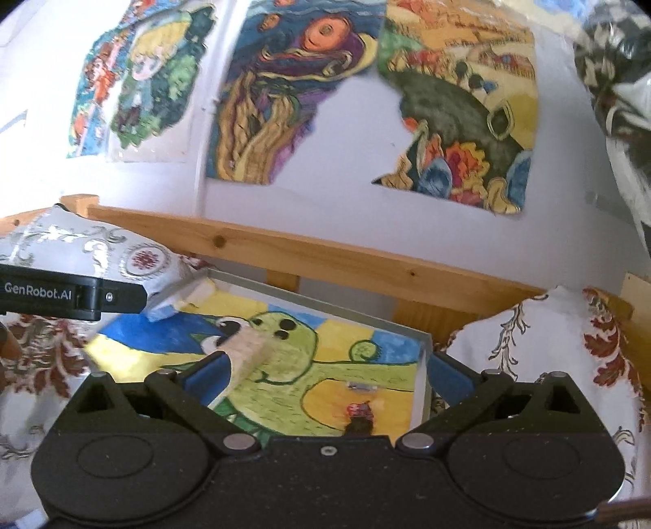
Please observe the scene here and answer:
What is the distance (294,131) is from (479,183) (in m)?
0.294

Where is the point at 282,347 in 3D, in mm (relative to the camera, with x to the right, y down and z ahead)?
(-58, 83, 365)

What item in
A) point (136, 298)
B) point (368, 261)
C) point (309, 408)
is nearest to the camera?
point (136, 298)

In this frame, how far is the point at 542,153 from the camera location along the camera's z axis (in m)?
0.358

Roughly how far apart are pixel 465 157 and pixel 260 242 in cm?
32.7

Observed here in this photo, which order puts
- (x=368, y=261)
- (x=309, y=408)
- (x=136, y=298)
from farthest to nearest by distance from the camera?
1. (x=368, y=261)
2. (x=309, y=408)
3. (x=136, y=298)

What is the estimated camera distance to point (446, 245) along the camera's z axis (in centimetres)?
43.5

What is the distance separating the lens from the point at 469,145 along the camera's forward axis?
0.386 meters

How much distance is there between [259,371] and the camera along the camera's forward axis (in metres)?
0.323

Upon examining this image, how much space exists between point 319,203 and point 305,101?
169 millimetres

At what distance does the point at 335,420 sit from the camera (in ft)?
0.894

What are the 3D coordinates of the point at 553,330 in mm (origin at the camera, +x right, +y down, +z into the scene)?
(222, 50, 240)

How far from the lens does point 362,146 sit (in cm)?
42.3

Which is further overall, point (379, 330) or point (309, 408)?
point (379, 330)

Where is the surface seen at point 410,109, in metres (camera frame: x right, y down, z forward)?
(0.120, -0.253, 0.389)

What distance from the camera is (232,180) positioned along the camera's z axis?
1.562 ft

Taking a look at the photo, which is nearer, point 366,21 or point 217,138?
point 366,21

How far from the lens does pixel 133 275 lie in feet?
1.157

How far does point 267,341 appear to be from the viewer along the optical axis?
0.337 meters

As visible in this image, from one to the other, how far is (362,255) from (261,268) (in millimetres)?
149

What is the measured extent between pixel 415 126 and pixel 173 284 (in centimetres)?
42.0

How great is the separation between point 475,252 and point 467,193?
0.295ft
